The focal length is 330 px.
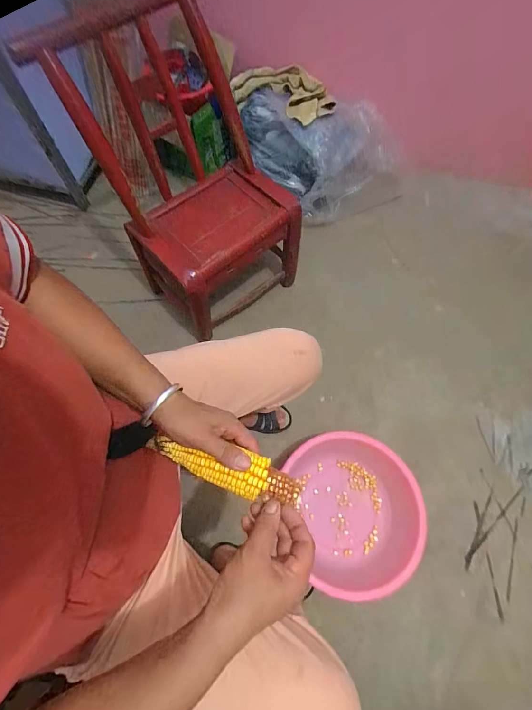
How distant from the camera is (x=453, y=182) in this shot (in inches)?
52.05

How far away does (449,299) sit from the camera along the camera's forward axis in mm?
1177

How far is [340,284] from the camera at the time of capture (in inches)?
45.67

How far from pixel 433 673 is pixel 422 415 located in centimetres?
56.9

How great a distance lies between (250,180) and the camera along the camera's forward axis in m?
0.843

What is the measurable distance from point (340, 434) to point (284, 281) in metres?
0.521

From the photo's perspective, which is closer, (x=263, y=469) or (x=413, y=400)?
(x=263, y=469)

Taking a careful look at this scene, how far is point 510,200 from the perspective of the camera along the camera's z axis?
1.257 m

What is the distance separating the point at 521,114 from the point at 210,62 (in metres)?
1.161

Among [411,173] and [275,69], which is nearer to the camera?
[275,69]

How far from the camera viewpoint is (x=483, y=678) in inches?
29.36

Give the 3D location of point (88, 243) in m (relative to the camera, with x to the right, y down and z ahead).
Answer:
(-0.610, -0.386, 1.126)

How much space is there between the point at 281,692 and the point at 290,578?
182mm

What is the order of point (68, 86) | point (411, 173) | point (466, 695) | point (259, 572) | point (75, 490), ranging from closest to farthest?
point (75, 490) < point (259, 572) < point (68, 86) < point (466, 695) < point (411, 173)

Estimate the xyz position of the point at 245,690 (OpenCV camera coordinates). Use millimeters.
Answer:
(-23, 376, 390)

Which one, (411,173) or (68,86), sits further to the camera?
(411,173)

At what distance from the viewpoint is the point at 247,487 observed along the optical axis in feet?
1.204

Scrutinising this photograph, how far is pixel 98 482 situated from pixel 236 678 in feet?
0.963

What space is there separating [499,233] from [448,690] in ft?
4.565

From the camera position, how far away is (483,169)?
1368mm

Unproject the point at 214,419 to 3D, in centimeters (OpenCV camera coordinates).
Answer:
(-5.8, 7.3, 38.2)

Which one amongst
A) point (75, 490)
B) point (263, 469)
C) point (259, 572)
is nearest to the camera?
point (75, 490)

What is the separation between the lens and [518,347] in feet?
3.690
